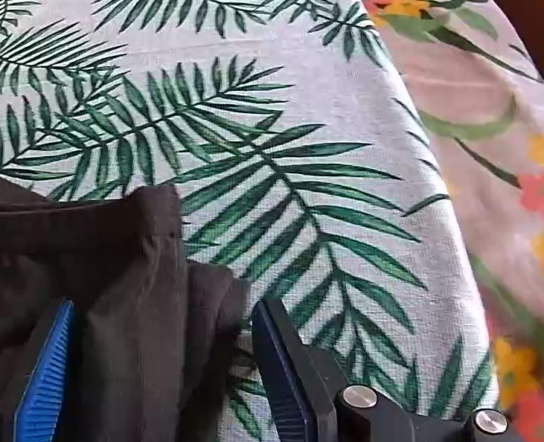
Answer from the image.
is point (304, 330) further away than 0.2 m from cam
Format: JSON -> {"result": false}
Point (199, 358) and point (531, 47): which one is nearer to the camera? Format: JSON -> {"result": "point (199, 358)"}
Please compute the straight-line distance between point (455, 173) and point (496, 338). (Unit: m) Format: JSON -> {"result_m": 0.192}
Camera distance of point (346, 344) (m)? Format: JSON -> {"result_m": 0.121}
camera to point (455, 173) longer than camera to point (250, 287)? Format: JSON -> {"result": true}
